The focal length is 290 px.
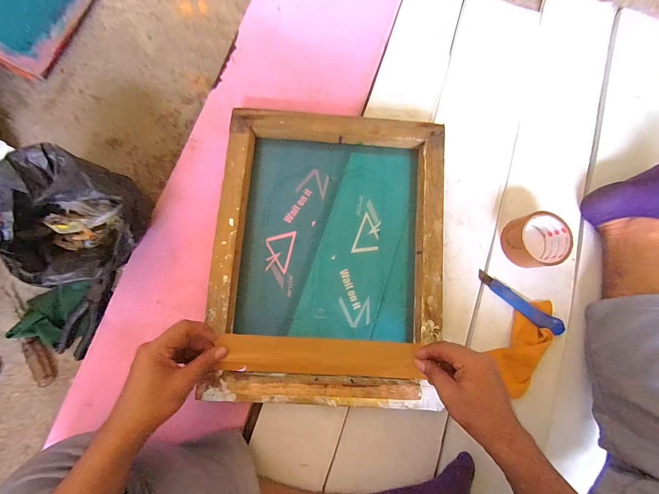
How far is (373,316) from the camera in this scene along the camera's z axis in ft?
1.609

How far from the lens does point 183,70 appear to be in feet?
1.758

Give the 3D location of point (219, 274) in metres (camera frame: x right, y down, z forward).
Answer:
(-0.172, 0.043, 0.457)

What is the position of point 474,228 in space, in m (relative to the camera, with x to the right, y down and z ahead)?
(0.258, -0.033, 0.519)

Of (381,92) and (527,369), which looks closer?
(527,369)

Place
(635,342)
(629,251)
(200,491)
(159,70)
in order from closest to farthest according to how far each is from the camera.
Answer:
1. (200,491)
2. (635,342)
3. (629,251)
4. (159,70)

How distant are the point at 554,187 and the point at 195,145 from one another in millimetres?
652

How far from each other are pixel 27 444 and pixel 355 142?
2.330 ft

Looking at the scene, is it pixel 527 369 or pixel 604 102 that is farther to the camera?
pixel 604 102

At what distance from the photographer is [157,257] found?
48.3cm

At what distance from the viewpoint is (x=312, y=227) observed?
0.508m

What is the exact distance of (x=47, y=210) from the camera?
16.43 inches

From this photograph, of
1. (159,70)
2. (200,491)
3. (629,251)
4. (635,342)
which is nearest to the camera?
(200,491)

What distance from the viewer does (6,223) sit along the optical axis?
0.379 m

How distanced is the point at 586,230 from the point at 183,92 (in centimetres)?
76.5

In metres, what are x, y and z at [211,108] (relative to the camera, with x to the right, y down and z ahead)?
(-0.213, -0.251, 0.529)

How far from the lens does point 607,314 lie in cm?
46.6

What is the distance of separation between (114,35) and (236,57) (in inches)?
9.01

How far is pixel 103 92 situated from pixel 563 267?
2.876ft

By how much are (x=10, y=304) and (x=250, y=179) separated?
429 millimetres

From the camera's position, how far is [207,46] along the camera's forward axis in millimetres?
546

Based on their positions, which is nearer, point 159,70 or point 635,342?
point 635,342

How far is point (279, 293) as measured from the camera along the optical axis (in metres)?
0.491
